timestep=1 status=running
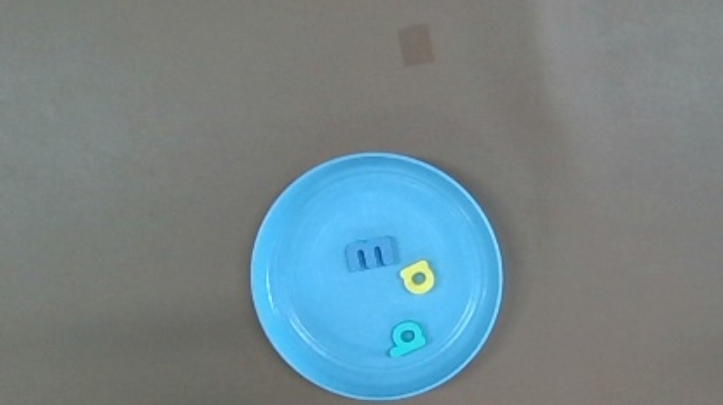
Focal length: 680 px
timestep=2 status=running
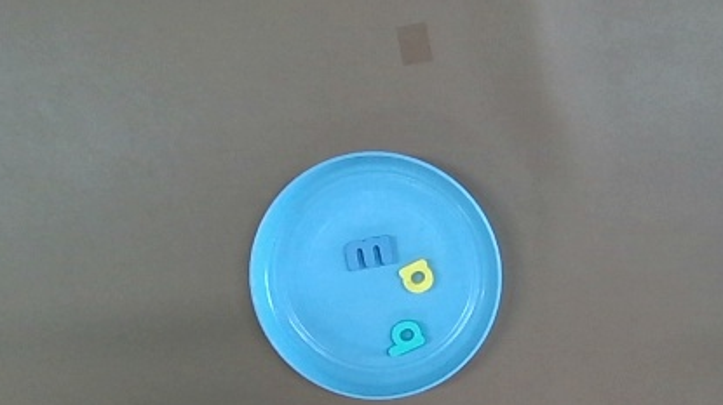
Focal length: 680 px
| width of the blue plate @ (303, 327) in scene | 8 inches. |
